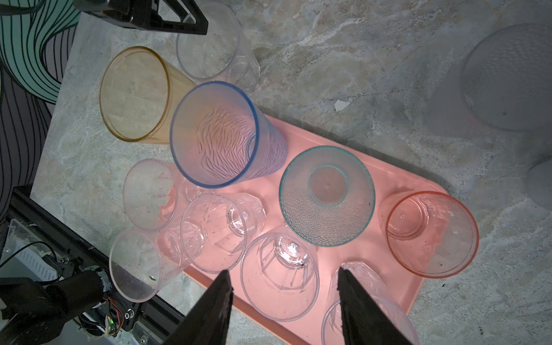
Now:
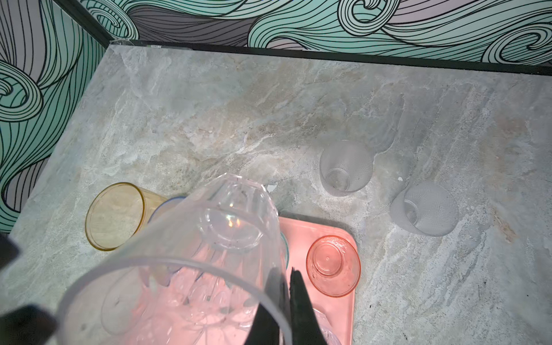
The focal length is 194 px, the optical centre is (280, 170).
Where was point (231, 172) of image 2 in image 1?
[288, 74]
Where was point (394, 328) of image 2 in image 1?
[469, 318]
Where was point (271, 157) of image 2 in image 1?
[350, 58]
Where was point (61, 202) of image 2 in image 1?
[96, 80]
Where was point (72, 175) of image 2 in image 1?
[103, 48]
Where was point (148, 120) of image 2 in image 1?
out of view
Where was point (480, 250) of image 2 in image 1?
out of view
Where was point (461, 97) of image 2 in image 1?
out of view
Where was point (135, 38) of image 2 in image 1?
out of view
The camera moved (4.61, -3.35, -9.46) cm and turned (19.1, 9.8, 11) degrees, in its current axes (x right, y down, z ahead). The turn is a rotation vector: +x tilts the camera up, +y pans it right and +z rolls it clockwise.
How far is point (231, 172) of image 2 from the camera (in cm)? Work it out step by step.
In image 1: (288, 74)
Lens distortion: small, but non-square pixels can throw off triangulation
Depth ≈ 41.1 cm
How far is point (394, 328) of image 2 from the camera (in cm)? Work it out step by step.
In image 1: (469, 318)
Lens distortion: small, but non-square pixels can throw off triangulation
Depth ≈ 30.8 cm
